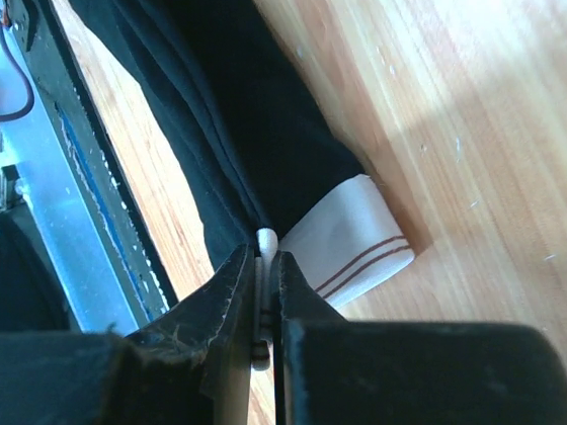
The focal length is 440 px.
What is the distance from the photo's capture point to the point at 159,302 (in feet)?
1.39

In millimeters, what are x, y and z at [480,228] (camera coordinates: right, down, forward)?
(63, 5, 138)

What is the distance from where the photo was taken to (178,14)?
0.19m

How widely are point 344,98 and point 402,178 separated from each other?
0.04 meters

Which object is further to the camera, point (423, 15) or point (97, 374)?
point (423, 15)

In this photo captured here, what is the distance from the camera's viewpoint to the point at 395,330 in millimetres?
34

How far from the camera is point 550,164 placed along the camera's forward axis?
116mm

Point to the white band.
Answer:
(344, 243)

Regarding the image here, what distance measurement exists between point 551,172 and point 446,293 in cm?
5.9

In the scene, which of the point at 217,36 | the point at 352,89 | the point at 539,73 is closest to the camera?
the point at 539,73

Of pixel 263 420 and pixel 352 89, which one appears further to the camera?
pixel 352 89

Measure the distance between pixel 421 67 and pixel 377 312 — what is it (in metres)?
0.10

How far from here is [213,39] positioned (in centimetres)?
18.5

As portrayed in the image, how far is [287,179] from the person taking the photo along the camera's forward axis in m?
0.17

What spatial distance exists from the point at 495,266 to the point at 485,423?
12.1 centimetres

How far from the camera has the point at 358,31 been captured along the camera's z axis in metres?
0.15

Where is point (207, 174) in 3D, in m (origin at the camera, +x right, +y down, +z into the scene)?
(-0.035, -0.017, 0.198)

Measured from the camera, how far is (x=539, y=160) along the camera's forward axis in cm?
11.8
